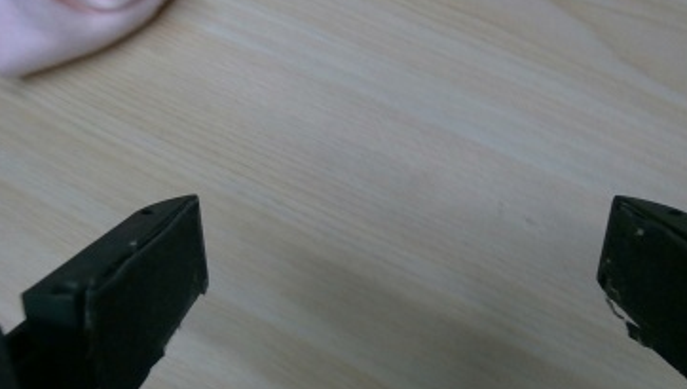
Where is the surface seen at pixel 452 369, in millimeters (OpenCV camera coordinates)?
(32, 50, 118)

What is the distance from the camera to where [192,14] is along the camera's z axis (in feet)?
0.531

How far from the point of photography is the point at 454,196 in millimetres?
132

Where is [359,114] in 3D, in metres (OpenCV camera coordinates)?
(0.006, -0.028, 0.143)

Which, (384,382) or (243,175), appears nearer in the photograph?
(384,382)

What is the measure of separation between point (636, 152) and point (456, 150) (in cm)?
6.0

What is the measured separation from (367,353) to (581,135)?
10.0 cm

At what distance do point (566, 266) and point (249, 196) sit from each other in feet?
0.337

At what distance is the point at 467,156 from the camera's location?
5.34 inches

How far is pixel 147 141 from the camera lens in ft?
0.483

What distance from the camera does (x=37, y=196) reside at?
5.71 inches

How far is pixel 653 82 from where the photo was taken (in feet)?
0.451

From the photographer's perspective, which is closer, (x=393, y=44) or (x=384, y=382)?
(x=384, y=382)

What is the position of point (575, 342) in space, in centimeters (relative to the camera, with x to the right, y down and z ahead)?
(6.8, 4.3, 11.7)

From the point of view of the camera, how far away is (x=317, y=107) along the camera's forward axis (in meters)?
0.145

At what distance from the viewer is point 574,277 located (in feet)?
0.401

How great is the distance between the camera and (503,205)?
13.0 cm

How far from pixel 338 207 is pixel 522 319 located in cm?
6.5

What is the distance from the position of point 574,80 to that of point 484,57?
1.27 inches

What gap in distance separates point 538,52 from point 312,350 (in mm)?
128

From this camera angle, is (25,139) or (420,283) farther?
(25,139)
